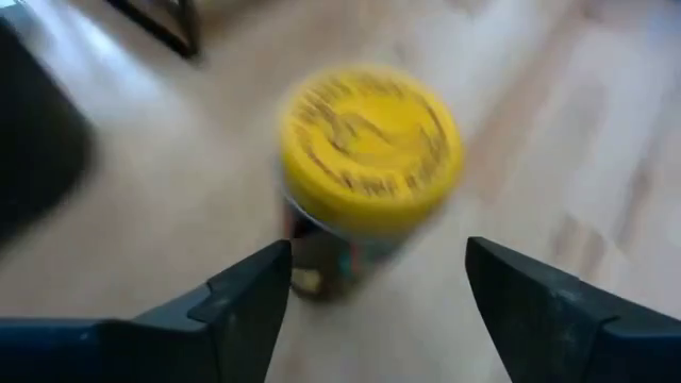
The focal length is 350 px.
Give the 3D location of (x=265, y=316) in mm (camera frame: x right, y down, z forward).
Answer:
(-19, 30, 84)

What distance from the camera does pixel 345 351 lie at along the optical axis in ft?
0.52

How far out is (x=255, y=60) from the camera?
23.0cm

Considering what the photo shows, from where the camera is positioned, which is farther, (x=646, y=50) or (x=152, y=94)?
(x=646, y=50)

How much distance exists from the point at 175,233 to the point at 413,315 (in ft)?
0.41

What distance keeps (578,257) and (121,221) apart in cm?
25.1

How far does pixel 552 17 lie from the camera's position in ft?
1.03

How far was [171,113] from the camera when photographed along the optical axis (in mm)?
201

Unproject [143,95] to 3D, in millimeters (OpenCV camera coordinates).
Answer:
(-118, -59, 203)

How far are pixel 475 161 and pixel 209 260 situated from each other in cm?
16.8

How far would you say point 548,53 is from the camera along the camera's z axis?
287mm

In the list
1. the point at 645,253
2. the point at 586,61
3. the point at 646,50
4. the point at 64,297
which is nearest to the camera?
the point at 64,297

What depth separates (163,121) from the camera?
198mm

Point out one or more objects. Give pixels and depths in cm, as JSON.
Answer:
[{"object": "jar", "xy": [366, 160], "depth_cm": 8.7}]

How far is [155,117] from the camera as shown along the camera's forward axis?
198mm

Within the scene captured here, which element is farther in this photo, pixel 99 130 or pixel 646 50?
pixel 646 50

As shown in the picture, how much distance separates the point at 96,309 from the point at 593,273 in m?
0.26

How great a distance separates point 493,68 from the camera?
0.873 feet
